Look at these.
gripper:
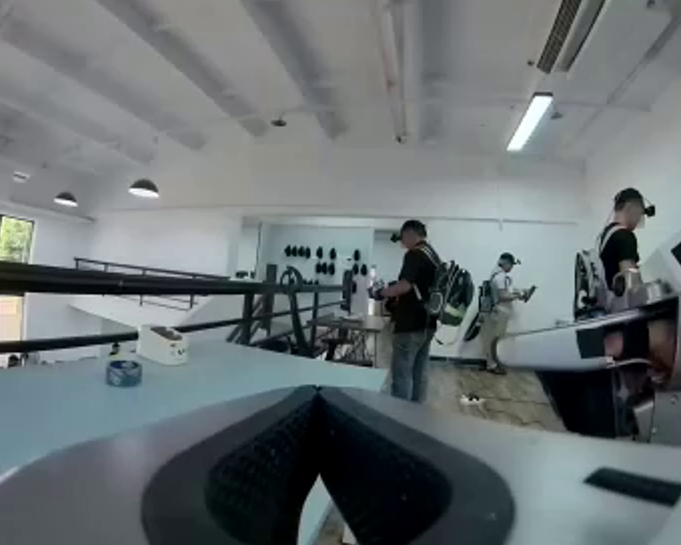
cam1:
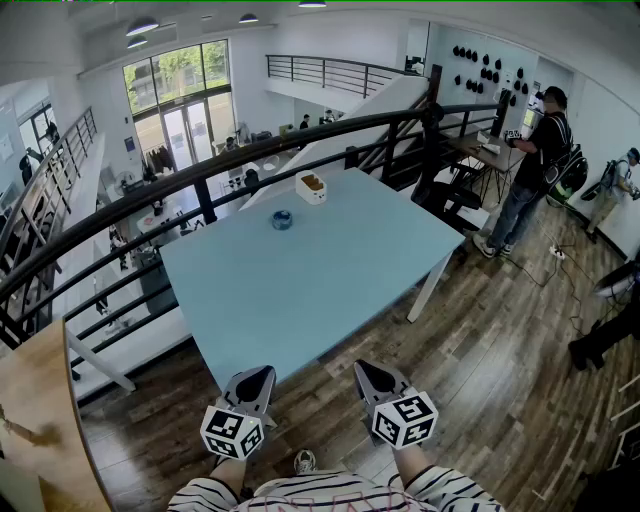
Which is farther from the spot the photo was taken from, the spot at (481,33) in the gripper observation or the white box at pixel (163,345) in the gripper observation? The spot at (481,33) in the gripper observation
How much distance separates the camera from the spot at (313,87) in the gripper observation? Around 12.3 feet
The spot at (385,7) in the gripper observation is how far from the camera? Around 6.7 feet
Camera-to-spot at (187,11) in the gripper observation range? Around 7.6 feet
